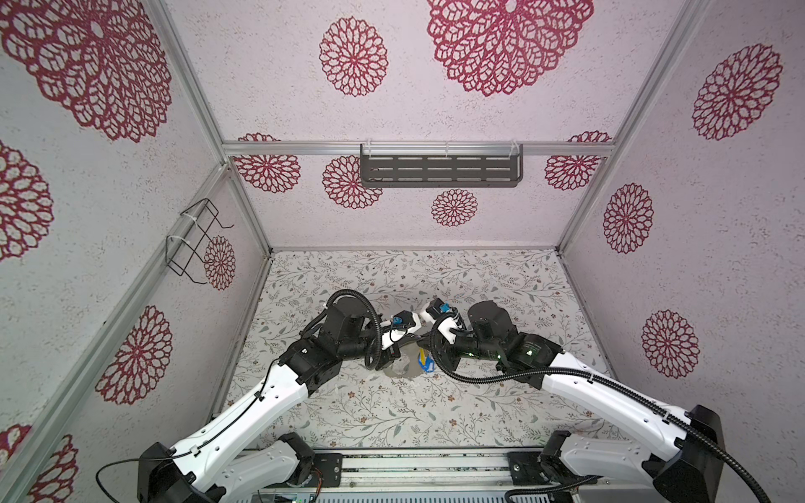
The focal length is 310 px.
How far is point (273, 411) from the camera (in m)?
0.47
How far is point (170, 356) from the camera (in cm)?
76.6
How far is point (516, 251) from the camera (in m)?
1.24
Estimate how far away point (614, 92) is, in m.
0.85
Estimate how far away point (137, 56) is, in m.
0.66
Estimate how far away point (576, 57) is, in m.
0.78
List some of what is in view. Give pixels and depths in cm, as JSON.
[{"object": "aluminium base rail", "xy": [434, 471], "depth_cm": 76.9}]
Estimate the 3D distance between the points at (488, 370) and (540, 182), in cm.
65.7
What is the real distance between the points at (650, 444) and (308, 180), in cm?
106.1
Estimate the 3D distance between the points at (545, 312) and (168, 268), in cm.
108.1
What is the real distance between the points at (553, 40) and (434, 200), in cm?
53.2
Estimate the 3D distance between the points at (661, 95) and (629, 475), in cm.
90.3
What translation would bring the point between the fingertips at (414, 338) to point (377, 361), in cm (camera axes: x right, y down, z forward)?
-8.1, 3.7, -5.8
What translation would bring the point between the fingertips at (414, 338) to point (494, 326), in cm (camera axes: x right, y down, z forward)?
13.3, -5.0, -15.7
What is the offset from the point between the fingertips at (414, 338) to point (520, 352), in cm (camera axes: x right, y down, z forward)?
17.6, -0.6, -16.2
